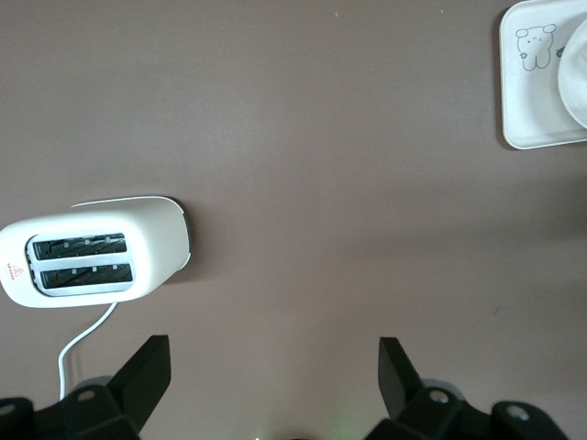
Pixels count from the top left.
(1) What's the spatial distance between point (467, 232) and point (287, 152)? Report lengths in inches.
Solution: Somewhere around 13.3 in.
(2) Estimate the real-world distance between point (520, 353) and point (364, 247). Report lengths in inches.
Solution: Approximately 14.1 in.
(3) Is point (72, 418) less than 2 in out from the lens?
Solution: No
